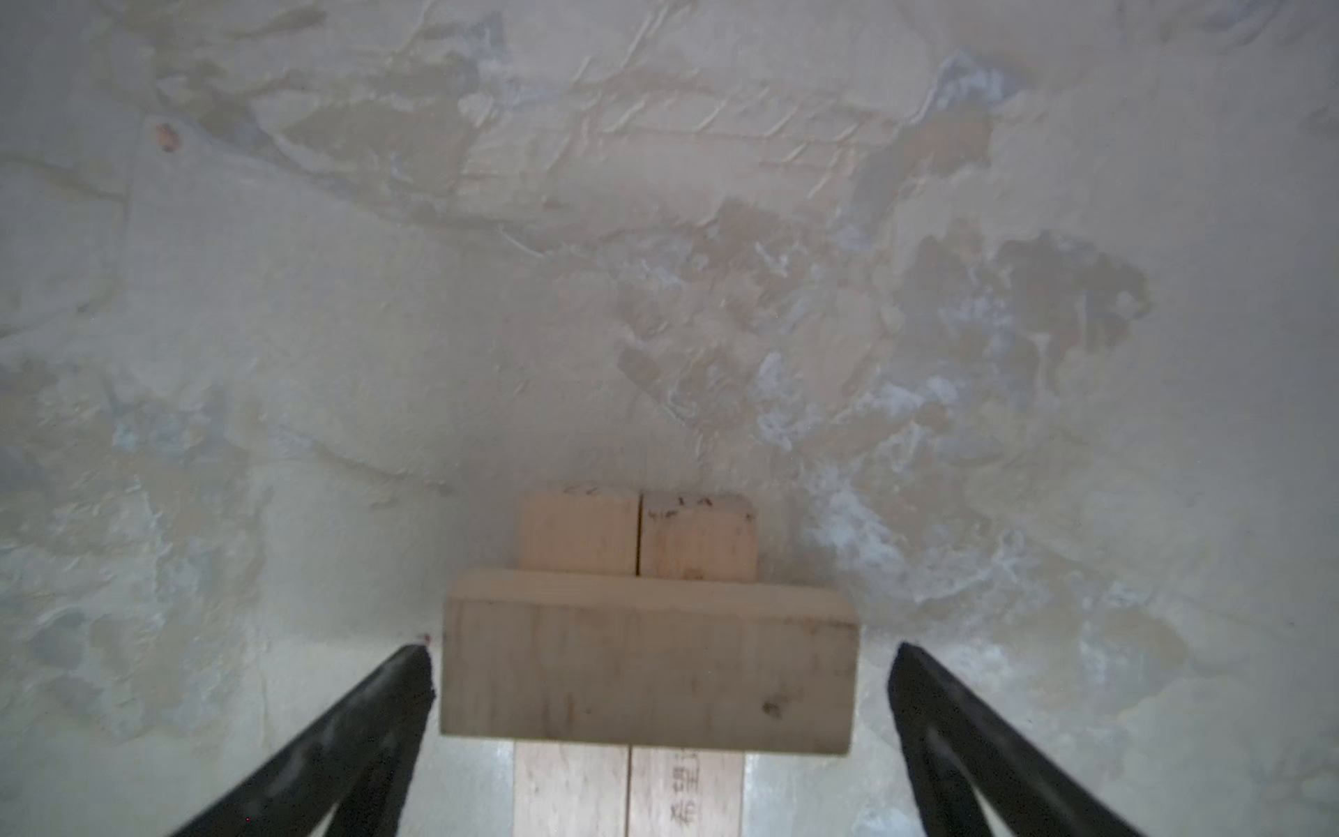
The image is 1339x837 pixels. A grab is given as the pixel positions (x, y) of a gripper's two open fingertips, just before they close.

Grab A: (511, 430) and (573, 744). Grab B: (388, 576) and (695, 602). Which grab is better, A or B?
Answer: A

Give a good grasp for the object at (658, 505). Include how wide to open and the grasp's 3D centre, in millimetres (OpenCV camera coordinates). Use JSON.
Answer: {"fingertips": [[622, 762], [664, 409]], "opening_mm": 76, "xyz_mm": [-4, 37, 107]}

